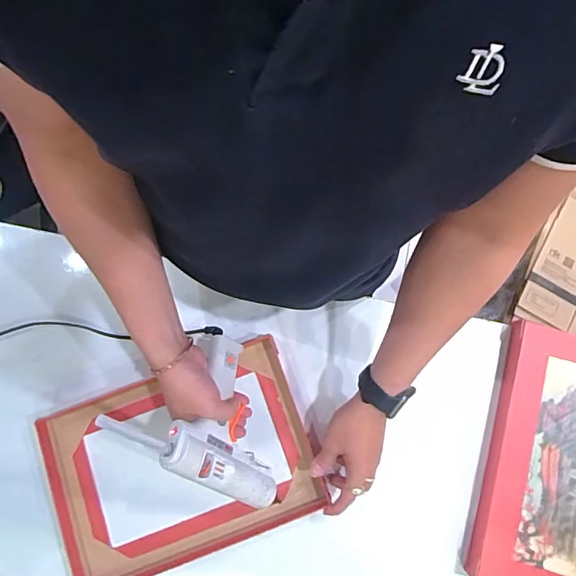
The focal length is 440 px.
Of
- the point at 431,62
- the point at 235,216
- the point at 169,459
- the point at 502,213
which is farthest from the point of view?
the point at 169,459

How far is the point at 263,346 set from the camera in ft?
1.983

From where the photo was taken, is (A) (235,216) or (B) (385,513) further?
(B) (385,513)

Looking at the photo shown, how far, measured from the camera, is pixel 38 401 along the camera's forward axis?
0.606 metres

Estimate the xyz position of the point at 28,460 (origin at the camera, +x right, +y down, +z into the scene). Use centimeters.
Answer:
(-34.4, 22.8, 58.4)

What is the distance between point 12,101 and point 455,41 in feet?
0.987

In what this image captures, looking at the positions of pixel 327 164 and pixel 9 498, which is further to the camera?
pixel 9 498

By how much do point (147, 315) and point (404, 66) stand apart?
333 mm

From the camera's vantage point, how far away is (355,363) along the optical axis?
23.83 inches

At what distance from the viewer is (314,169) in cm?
24.0

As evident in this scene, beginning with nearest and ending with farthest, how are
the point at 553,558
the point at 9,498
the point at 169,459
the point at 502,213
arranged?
the point at 502,213 < the point at 169,459 < the point at 553,558 < the point at 9,498

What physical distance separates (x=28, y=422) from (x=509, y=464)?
626 millimetres

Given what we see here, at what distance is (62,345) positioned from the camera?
0.618 m

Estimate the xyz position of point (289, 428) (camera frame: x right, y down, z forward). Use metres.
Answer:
(0.002, 0.185, 0.582)

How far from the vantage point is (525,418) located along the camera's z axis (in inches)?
21.66

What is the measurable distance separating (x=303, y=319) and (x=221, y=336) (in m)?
0.128

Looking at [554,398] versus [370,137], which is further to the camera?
[554,398]

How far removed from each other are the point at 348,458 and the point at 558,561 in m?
0.279

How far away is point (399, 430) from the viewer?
0.625 m

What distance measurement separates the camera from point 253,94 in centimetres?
18.6

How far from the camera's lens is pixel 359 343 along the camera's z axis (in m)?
0.607

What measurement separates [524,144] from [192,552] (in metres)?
0.584

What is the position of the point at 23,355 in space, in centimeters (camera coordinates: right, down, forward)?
(-37.5, 9.6, 62.2)
